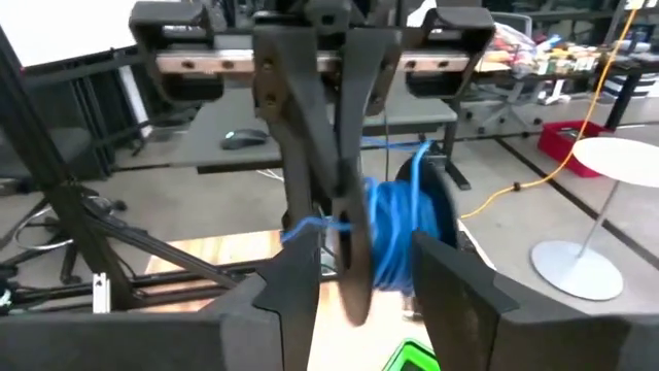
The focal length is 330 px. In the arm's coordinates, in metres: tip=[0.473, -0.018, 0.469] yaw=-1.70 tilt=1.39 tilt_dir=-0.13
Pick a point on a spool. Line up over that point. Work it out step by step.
Spool: at (386, 232)
Where the gripper would land: (366, 292)
Offset right in the image ≈ 0.009 m
Offset up in the image ≈ 0.014 m
Image right, in the arm's axes = (cos(yaw), sin(yaw)) = (cos(-1.70), sin(-1.70)) = (-0.129, -0.992)
Image up, in the arm's axes = (-sin(yaw), cos(yaw)) = (0.992, -0.129)
Move = offset right × image right + offset up × image up = 0.009 × (-0.129, -0.992) + 0.014 × (0.992, -0.129) = (0.013, -0.011) m
New position = tip + move = (0.473, -0.018) + (0.013, -0.011) = (0.486, -0.029) m
Length of the move = √(0.013² + (-0.011)²) = 0.017 m
Lined up before moving (within 0.02 m)? 0.017 < 0.02, so yes
